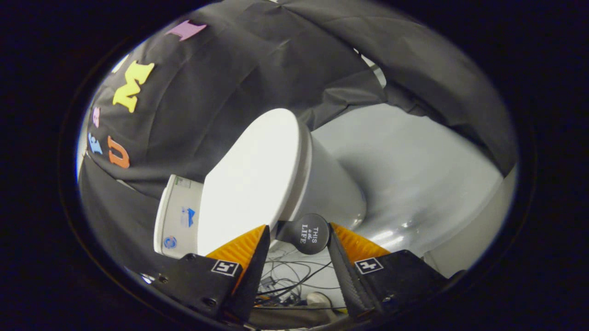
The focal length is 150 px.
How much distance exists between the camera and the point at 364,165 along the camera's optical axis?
552 mm

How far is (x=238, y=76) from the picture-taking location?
2.025 ft

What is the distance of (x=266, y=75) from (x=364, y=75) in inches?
21.65

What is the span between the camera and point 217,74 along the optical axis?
54.9cm

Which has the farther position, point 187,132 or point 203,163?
point 203,163

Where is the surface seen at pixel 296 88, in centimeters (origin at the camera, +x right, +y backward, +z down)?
(-1.3, -78.1, -55.6)

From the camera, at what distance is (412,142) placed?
1.419 ft

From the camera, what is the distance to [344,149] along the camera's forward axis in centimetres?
65.8

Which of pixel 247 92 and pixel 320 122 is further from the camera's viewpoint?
pixel 320 122

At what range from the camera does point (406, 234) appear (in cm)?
31.3

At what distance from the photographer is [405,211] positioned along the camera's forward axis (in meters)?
0.360

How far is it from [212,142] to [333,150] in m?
0.812

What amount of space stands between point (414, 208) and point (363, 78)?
76.2 centimetres

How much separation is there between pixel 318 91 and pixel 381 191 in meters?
0.746

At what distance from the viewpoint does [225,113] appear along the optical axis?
78.6 centimetres

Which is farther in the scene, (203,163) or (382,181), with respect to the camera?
(203,163)

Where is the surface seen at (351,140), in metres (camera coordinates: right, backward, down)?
(0.247, -0.649, -0.144)
